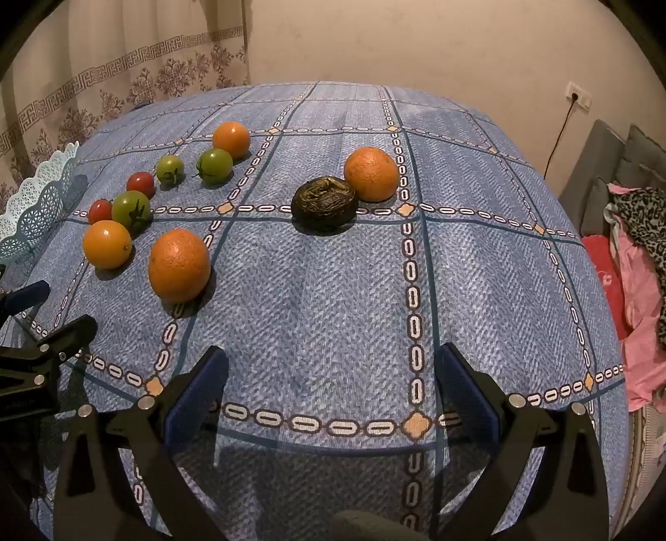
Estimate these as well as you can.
### in the image, relative to the shrivelled dark fruit @ column 324, row 203, is the red tomato @ column 142, row 181 left or right?
left

### Is the shrivelled dark fruit @ column 324, row 203 narrow enough to be grasped by fingers that can open only to 20 millimetres?
no

